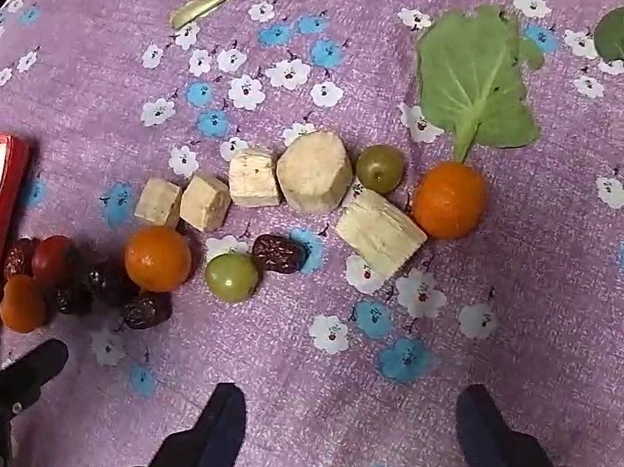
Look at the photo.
<question>Would the small orange fruit located at (24,307) have to shift to the right or to the left to be centred horizontally in the shot?</question>
<answer>Right.</answer>
<question>In the picture, is the small orange fruit located at (24,307) further left or further right than the green grape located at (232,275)?</question>
<answer>Left.</answer>
<question>Does the green grape span less than 4 cm in width?</question>
<answer>Yes.</answer>
